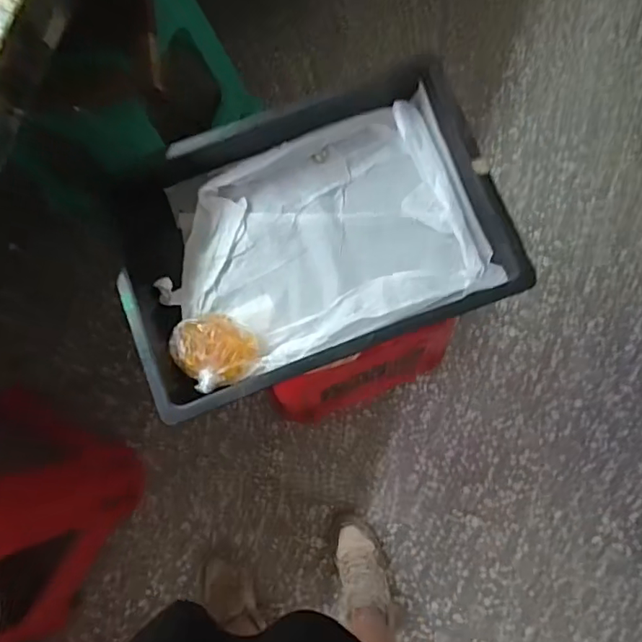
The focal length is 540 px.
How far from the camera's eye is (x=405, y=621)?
1.11 meters

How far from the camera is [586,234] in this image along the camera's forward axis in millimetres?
1245

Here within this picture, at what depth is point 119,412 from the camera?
1160mm

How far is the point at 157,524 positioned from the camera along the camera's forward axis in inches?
45.99

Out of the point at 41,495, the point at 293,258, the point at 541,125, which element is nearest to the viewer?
the point at 293,258

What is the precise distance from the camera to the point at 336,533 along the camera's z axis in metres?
1.14

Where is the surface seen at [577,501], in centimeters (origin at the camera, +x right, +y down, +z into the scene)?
(54.3, 38.2, 114.5)

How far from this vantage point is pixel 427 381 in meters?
1.18

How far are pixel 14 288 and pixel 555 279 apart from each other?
1.29 metres

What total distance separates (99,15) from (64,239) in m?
0.74

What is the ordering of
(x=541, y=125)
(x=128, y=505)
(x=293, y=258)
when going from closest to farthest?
1. (x=293, y=258)
2. (x=128, y=505)
3. (x=541, y=125)

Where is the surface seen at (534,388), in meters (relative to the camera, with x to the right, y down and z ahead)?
(0.467, 0.147, 1.182)

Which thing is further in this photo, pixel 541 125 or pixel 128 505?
pixel 541 125

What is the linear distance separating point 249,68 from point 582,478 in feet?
4.02

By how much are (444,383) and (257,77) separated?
876 millimetres

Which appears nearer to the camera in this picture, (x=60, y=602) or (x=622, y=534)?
(x=60, y=602)

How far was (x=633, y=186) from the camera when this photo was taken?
125.9 cm

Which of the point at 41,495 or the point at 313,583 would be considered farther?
the point at 313,583

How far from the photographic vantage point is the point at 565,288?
121.8 centimetres

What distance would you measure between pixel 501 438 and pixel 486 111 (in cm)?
77.7

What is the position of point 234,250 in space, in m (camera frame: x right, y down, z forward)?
(-0.115, -0.093, 0.717)

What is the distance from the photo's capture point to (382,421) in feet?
3.85

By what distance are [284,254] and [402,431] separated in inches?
23.69
